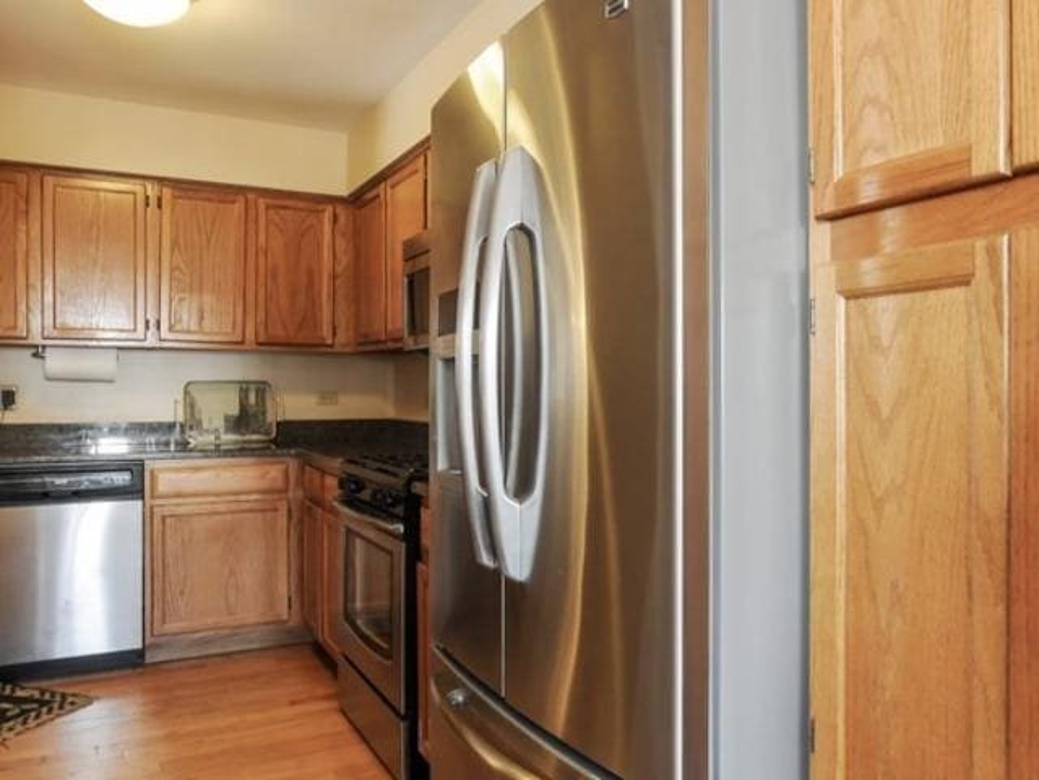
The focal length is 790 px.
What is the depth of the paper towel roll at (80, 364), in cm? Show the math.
Edges: (42, 364), (118, 365)
Physical size ~ 35.7 cm
Size in pixels = sqrt((118 - 42)**2 + (365 - 364)**2) = 76 px
Depth = focal length * physical size / size in pixels = 790 * 35.7 / 76 = 371.1 cm
